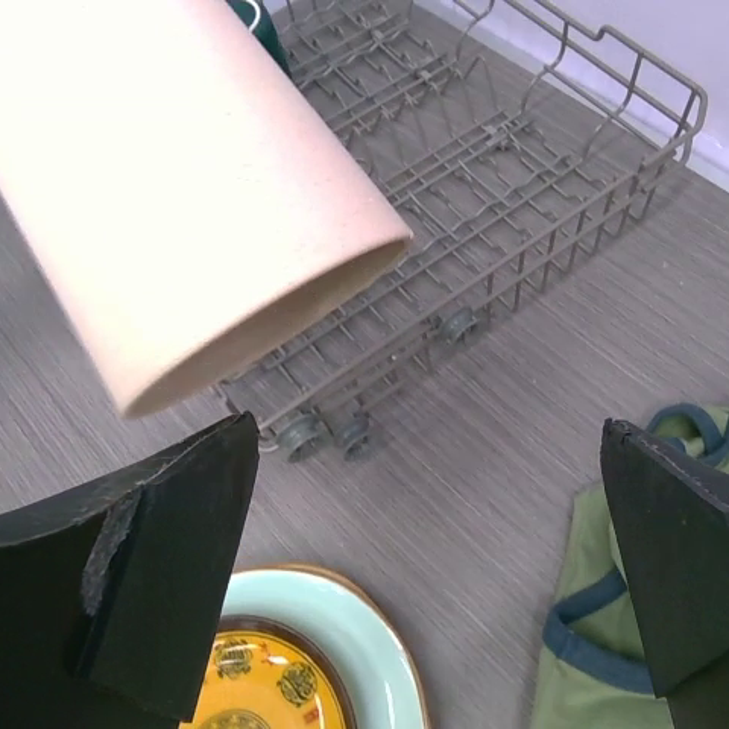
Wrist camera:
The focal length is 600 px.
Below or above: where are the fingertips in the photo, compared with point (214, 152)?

below

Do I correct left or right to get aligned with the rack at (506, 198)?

right

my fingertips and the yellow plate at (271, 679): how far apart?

27.4 centimetres

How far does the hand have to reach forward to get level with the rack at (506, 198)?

37.6 centimetres

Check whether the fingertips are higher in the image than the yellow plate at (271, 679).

yes

